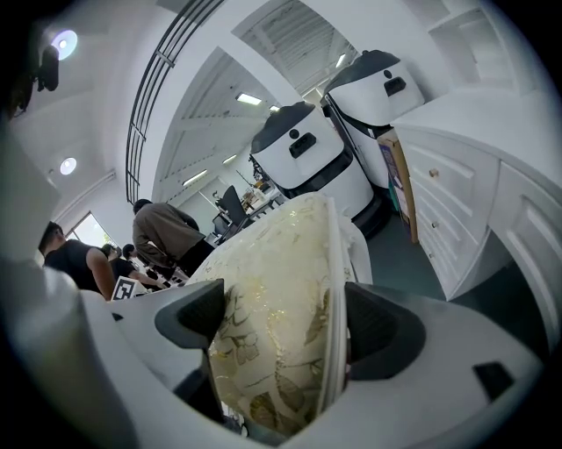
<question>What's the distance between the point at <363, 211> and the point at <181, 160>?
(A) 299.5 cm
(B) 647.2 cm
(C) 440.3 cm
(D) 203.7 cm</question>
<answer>(C)</answer>
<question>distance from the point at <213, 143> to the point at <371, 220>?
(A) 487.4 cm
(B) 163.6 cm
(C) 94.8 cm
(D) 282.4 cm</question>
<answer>(A)</answer>
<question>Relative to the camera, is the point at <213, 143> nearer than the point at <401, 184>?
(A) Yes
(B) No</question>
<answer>(B)</answer>
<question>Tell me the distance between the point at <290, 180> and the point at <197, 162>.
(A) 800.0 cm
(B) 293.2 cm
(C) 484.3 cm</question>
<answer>(C)</answer>
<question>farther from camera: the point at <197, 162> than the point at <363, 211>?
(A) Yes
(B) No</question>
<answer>(A)</answer>
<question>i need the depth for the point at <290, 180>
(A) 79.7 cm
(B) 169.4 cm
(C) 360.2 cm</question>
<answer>(A)</answer>
